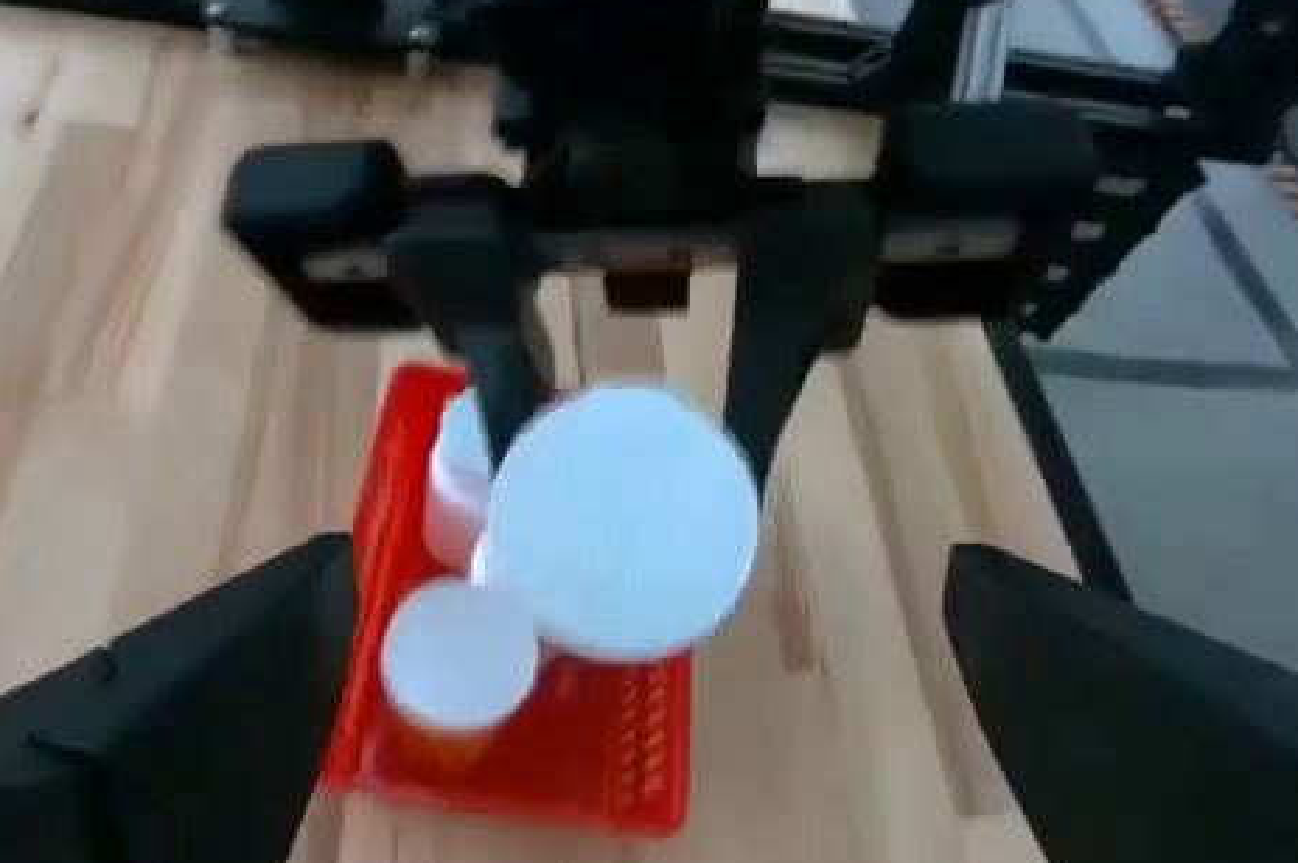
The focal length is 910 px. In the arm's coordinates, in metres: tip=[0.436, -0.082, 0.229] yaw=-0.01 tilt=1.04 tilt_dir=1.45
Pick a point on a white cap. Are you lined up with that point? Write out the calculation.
White cap: at (623, 491)
Where the gripper would land if lowered straight down: below the image
Offset right in the image ≈ 0.001 m
Offset up in the image ≈ 0.032 m
Image right, in the arm's axes = (cos(yaw), sin(yaw)) = (cos(-0.01), sin(-0.01)) = (1.000, -0.010)
Image up, in the arm's axes = (-sin(yaw), cos(yaw)) = (0.010, 1.000)
Move = offset right × image right + offset up × image up = 0.001 × (1.000, -0.010) + 0.032 × (0.010, 1.000) = (0.001, 0.032) m
New position = tip + move = (0.436, -0.082) + (0.001, 0.032) = (0.437, -0.050) m
Distance to move = √(0.001² + 0.032²) = 0.032 m
Lined up (within 0.02 m)? 0.032 ≥ 0.02, so no
